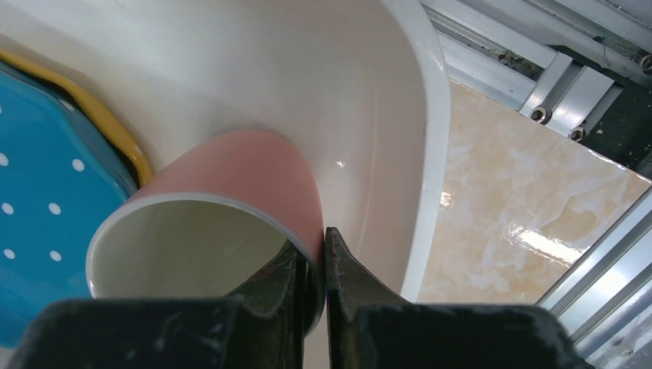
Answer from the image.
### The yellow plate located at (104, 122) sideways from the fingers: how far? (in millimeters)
Close to 117 millimeters to the left.

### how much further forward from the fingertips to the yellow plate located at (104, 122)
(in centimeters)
Looks like 6.3 centimeters.

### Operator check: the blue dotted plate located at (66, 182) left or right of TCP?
Easy: left.

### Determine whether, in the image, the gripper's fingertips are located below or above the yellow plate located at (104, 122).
The gripper's fingertips appear below the yellow plate located at (104, 122) in the image.

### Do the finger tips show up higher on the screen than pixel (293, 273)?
Yes.

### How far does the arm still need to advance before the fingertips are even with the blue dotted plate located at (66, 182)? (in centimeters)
The blue dotted plate located at (66, 182): 4.1 centimeters.

